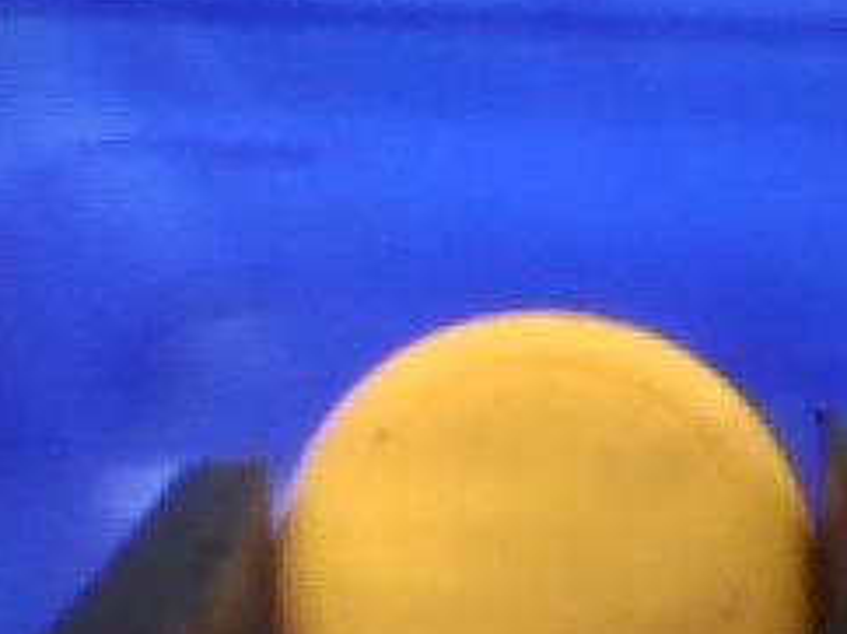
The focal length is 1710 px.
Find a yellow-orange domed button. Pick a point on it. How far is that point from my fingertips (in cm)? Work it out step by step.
Where the fingertips would meet: pixel (544, 576), depth ≈ 11.7 cm
Yellow-orange domed button: pixel (547, 530), depth ≈ 10.8 cm
Ahead = object depth - fingertip depth = 10.8 - 11.7 = -0.9 cm
Right of the fingertips ≈ 0.0 cm
Down from the fingertips ≈ -0.5 cm
Total distance = sqrt(ahead^2 + right^2 + down^2) = sqrt((-0.9)^2 + 0.0^2 + (-0.5)^2) = 1.0 cm
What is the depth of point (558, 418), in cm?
11.1
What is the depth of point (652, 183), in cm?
31.1
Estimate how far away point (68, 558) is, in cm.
37.2
